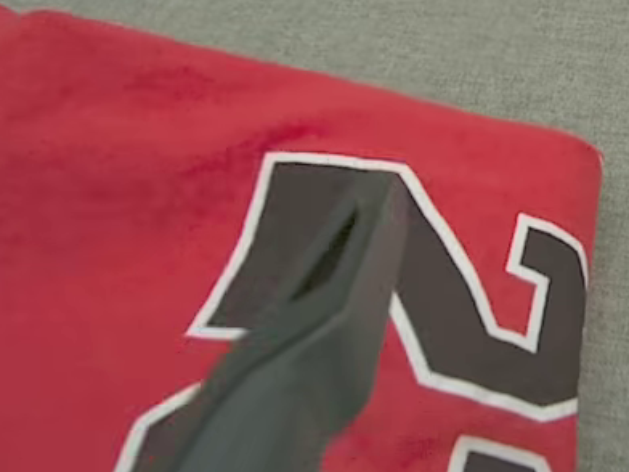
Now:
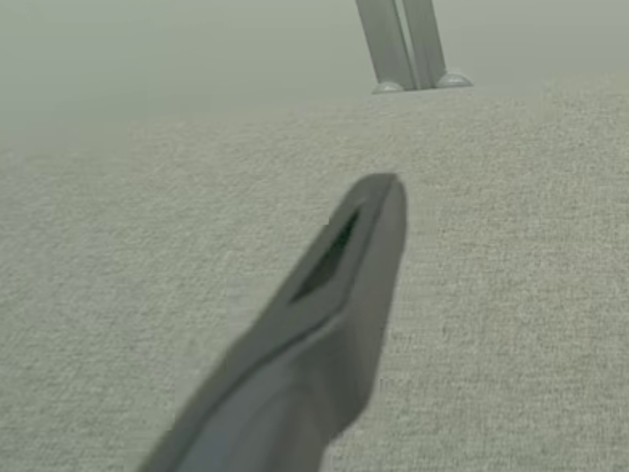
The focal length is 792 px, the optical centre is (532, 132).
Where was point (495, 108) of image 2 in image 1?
out of view
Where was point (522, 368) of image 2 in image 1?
hidden
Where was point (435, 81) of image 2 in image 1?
out of view
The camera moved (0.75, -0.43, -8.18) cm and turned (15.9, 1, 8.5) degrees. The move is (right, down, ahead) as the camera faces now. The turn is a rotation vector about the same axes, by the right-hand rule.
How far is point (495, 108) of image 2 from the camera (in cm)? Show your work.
Same point in image 1: out of view, so can't triangulate
Estimated depth ~ 45.9 cm
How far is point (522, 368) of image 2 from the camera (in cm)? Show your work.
Same point in image 1: hidden, so can't triangulate
Estimated depth ~ 27.0 cm
